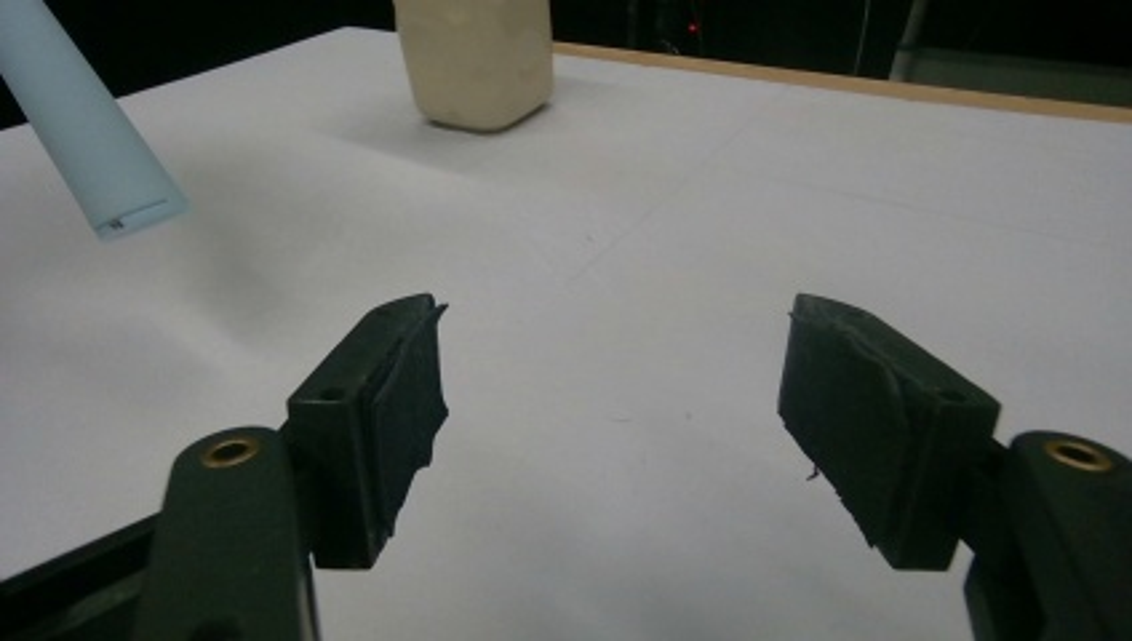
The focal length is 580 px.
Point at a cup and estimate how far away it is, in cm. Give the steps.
Location: (476, 54)
Edges: (407, 66), (551, 66)
Size in the image = 551 - 407 = 144 px
Actual size ≈ 9.4 cm
Depth = focal length × actual size / size in the image = 580 × 9.4 / 144 = 37.9 cm
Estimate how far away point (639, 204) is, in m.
0.296
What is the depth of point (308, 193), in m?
0.333
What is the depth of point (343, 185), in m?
0.338
